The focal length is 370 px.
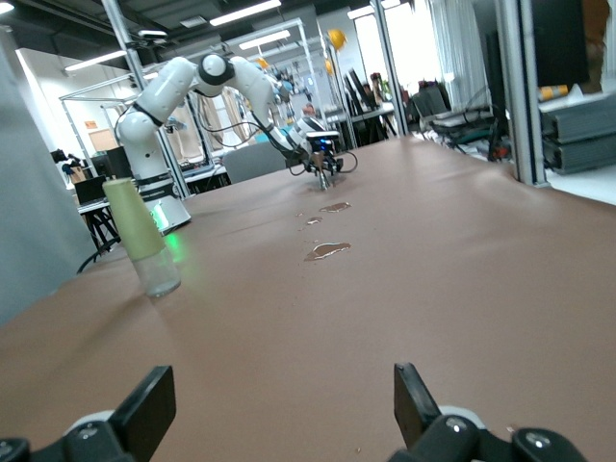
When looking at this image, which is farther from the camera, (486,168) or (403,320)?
(486,168)

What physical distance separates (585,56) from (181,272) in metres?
1.099

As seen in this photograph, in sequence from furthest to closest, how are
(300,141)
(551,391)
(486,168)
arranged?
(300,141) → (486,168) → (551,391)

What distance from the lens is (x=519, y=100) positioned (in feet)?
2.209

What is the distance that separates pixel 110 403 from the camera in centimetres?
44.8

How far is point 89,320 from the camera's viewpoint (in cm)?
71.8

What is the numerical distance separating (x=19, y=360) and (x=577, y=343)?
81.0 cm

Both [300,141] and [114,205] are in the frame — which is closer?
[114,205]

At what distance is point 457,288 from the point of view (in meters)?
0.472

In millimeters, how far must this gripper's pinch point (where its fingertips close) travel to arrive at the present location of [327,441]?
192

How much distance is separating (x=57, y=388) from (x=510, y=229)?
70.7cm

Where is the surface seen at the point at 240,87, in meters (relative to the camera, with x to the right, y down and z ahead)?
(-0.237, -0.490, 1.251)

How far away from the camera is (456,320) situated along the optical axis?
0.414 metres

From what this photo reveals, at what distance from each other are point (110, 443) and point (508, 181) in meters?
0.839

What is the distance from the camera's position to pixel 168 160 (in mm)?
1845

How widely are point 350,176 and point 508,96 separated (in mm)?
650

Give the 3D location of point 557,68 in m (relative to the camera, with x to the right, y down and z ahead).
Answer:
(0.666, -0.441, 0.993)

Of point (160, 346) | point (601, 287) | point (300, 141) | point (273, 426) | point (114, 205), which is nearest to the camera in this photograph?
point (273, 426)

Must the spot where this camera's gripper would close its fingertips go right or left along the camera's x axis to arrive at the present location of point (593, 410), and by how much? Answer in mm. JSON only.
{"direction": "right", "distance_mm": 221}

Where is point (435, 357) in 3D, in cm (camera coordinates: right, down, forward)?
(12.5, 12.5, 37.1)

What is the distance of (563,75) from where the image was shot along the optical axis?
38.76 inches

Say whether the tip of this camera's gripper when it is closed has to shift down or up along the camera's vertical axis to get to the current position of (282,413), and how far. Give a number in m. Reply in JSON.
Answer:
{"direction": "down", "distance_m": 0.115}

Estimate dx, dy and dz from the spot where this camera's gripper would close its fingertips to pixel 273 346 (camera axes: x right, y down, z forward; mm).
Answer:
(-35, 83, 305)

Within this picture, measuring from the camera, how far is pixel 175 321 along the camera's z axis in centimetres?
60.9

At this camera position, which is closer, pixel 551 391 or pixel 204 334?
pixel 551 391

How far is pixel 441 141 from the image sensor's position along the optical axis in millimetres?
1465

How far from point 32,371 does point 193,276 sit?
1.016 ft
